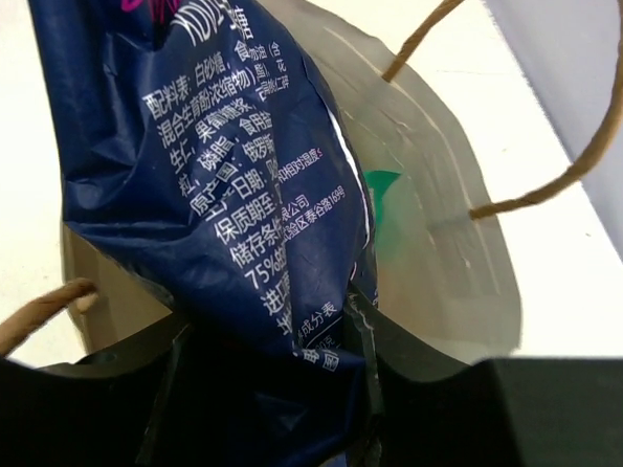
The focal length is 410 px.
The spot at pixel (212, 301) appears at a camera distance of 7.6 cm.
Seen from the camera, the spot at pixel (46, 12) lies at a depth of 6.0 cm.
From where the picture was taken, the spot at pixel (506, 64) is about 49.0 cm away.
